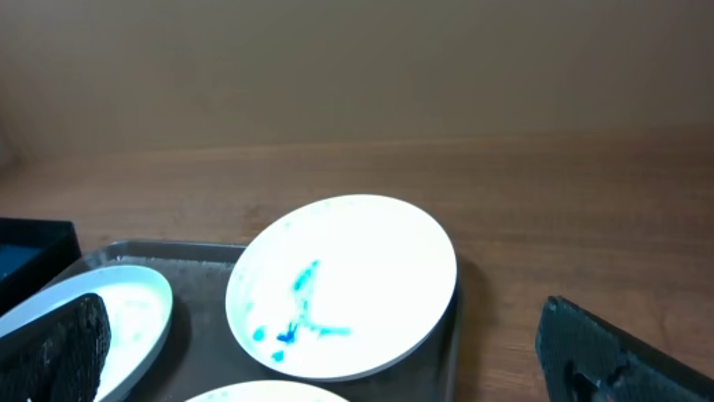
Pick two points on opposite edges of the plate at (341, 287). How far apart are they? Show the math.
Actual size: about 18.0 cm
Opposite edges: (227, 288), (453, 288)
Size in the image = 453 - 227 = 226 px
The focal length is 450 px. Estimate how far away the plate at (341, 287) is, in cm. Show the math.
Depth = focal length * actual size / size in the image = 450 * 18.0 / 226 = 35.8 cm
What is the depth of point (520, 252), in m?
0.38
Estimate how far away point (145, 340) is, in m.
0.36
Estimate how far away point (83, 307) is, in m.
0.09
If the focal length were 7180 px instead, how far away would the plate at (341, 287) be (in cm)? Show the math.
Depth = focal length * actual size / size in the image = 7180 * 18.0 / 226 = 571.9 cm
